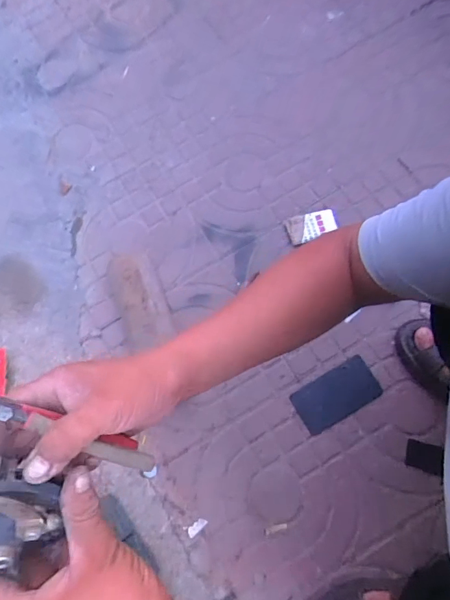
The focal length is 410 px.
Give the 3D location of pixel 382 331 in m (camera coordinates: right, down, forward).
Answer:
(0.312, 0.062, 0.816)

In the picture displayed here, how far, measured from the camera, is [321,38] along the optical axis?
1079mm

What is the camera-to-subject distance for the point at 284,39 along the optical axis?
1.084 metres

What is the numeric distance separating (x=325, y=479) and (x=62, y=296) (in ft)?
2.083

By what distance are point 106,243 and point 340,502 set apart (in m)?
0.700

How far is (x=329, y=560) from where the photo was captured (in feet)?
2.324

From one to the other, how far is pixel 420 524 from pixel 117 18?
140.5cm

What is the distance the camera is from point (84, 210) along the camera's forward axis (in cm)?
97.4

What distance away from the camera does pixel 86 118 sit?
1029 millimetres

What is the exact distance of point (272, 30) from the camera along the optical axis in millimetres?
1095

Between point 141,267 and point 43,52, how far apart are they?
70.5cm

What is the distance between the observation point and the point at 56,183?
0.966m

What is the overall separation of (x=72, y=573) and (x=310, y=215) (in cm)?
76.8

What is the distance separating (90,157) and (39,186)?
13.6 centimetres

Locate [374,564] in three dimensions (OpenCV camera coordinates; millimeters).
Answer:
(255, 451, 702)

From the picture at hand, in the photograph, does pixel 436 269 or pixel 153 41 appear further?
pixel 153 41

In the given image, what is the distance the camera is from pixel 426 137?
3.107 ft

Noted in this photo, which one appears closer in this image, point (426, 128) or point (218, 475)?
point (218, 475)

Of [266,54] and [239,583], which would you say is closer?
[239,583]

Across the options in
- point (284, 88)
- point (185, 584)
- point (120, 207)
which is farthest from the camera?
point (284, 88)

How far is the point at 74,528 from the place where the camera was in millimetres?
281

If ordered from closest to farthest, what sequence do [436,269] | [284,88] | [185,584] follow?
[436,269] < [185,584] < [284,88]

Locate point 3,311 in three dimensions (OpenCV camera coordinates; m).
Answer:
(-0.455, 0.025, 0.845)
